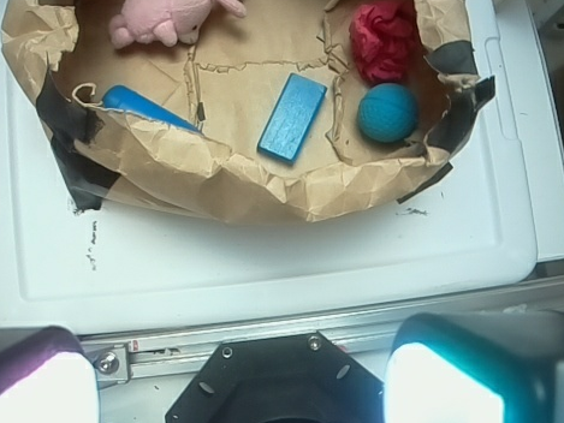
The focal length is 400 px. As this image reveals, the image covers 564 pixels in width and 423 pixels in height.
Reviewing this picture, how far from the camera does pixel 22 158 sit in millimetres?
280

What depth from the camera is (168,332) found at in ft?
0.931

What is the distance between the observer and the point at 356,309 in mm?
299

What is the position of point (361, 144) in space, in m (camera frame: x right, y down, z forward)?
(0.059, -0.050, 0.303)

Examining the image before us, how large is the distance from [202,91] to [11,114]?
0.153 metres

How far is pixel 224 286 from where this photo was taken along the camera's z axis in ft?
0.946

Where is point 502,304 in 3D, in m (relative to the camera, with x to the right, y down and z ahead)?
(0.166, 0.070, 0.311)

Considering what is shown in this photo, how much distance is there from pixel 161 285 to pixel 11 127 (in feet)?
0.563

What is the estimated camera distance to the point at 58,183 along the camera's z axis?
11.12 inches

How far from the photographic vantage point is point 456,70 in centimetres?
20.8

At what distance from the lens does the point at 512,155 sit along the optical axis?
0.320m

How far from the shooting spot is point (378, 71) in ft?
0.962

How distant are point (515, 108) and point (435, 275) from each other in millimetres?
150

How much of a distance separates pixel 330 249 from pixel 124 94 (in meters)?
0.187

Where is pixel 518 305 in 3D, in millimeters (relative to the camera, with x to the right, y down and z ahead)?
(180, 71, 312)

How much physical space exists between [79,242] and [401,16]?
0.910 feet

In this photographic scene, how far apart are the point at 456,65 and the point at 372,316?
178 millimetres

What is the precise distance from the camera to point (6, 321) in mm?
270
